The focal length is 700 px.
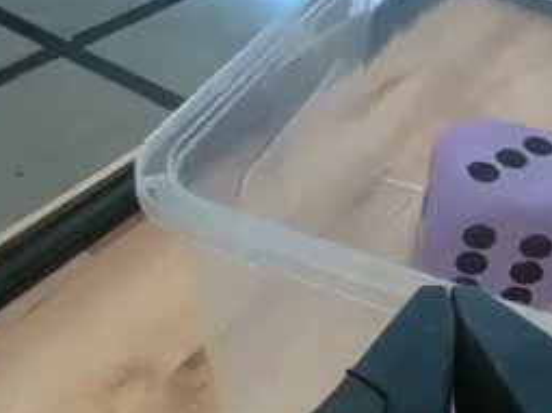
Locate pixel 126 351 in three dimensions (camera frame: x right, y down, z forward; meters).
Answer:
(-0.071, 0.071, 0.363)

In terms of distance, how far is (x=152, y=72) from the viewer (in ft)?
7.19

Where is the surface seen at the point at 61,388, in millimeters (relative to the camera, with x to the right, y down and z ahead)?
(-97, 85, 348)

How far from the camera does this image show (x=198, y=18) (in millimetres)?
2484

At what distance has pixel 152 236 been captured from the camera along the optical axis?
425 mm

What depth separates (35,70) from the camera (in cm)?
218.4

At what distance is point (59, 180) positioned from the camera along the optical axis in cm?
179.0

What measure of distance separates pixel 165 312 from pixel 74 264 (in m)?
0.06

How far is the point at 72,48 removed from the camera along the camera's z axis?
2281mm

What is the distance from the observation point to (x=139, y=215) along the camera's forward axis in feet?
1.44

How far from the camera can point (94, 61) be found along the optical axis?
2.23 m

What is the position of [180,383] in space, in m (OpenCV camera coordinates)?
(-0.044, 0.085, 0.349)

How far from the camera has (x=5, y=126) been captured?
1.96m
